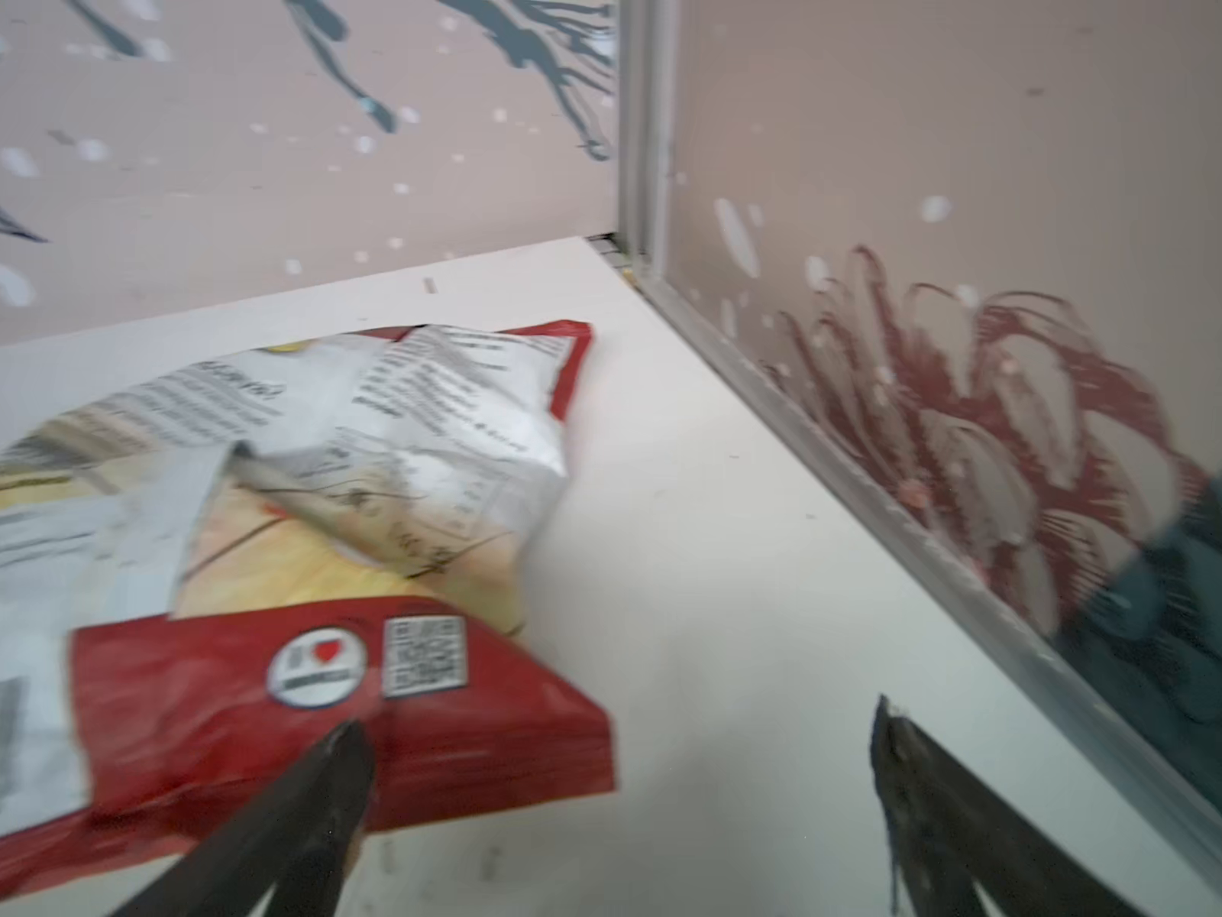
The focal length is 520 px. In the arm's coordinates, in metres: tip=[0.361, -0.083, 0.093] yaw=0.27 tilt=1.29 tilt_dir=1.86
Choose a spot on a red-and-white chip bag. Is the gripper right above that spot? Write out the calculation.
Red-and-white chip bag: at (293, 556)
Where the gripper would land: (640, 862)
Gap right in the image ≈ -0.076 m
Gap up in the image ≈ 0.034 m
Image right, in the arm's axes = (cos(yaw), sin(yaw)) = (cos(0.27), sin(0.27)) = (0.964, 0.267)
Image up, in the arm's axes = (-sin(yaw), cos(yaw)) = (-0.267, 0.964)
Move = gap right × image right + gap up × image up = -0.076 × (0.964, 0.267) + 0.034 × (-0.267, 0.964) = (-0.082, 0.012) m
New position = tip + move = (0.361, -0.083) + (-0.082, 0.012) = (0.279, -0.071) m
Distance to move = √((-0.082)² + 0.012²) = 0.083 m
Lined up (within 0.02 m)? 0.083 ≥ 0.02, so no
